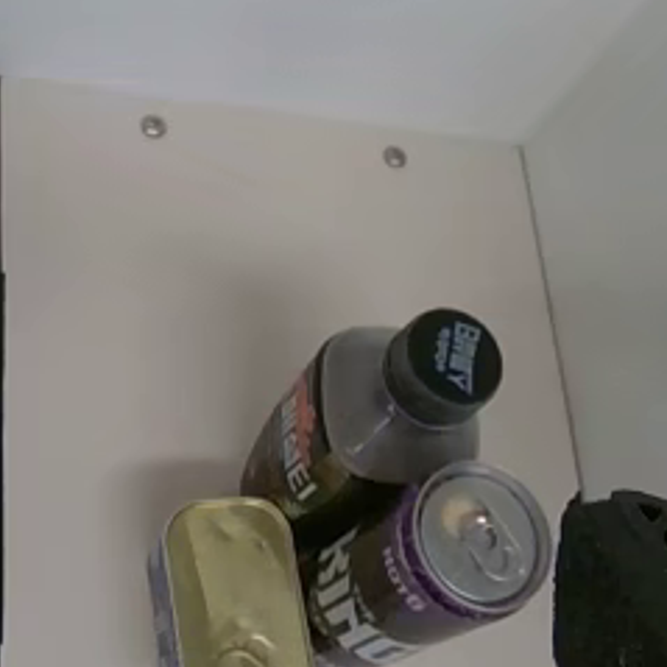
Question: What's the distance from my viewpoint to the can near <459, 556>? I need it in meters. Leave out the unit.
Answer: 0.377

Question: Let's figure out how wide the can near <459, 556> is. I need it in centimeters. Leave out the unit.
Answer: 5.0

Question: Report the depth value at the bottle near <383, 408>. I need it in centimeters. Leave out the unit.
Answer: 40.4

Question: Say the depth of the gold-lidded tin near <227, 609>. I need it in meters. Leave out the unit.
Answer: 0.452

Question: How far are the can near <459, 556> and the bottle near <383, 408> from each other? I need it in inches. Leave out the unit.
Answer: 2.5

